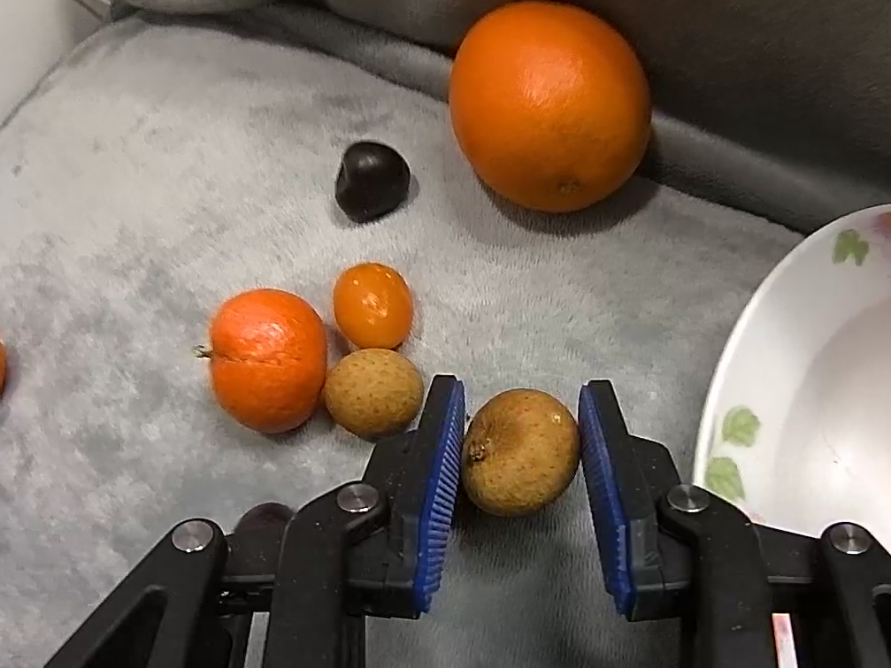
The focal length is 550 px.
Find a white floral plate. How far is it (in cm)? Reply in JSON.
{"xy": [852, 367], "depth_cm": 13.6}
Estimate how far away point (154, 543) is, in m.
0.127
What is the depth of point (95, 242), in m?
0.194
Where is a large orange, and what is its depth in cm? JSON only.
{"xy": [547, 99], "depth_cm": 14.7}
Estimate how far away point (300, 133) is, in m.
0.215
